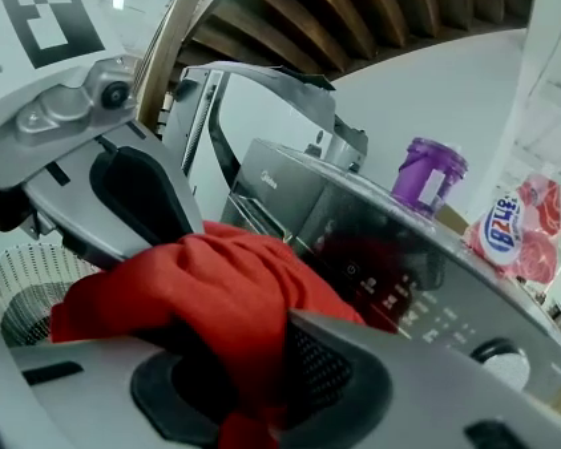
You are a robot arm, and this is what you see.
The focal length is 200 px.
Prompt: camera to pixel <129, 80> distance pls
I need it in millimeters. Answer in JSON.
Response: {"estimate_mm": 73}

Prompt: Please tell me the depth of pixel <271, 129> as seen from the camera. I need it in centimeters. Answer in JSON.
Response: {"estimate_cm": 57.1}

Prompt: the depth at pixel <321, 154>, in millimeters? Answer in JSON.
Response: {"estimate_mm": 804}

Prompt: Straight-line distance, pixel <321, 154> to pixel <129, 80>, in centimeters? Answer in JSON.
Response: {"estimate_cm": 80.2}

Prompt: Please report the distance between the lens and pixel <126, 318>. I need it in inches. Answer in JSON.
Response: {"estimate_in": 2.6}

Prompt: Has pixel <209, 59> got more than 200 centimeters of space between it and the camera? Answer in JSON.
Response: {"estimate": false}

